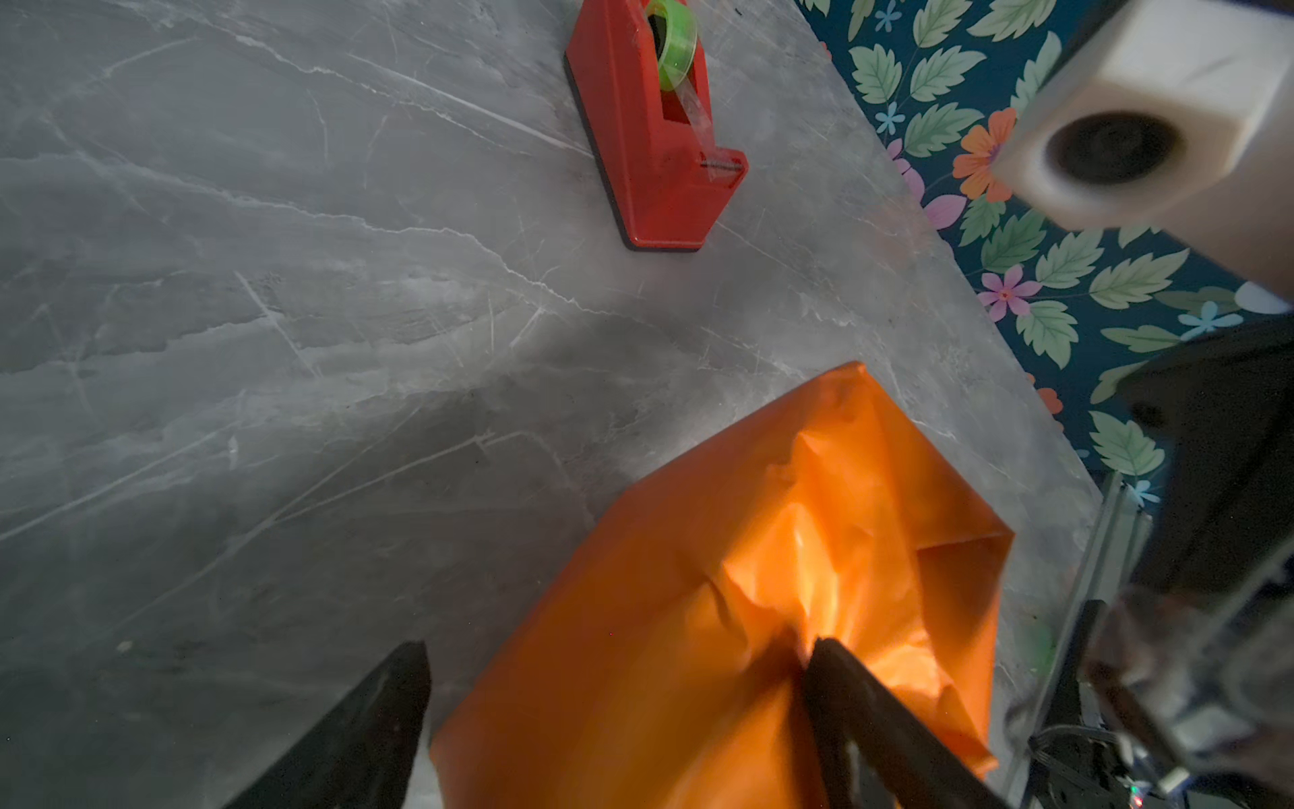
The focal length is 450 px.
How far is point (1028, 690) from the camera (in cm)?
33.4
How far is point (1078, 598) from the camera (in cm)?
41.3
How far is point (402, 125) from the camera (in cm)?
23.5
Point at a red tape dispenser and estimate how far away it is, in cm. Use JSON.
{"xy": [635, 57], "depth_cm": 23.6}
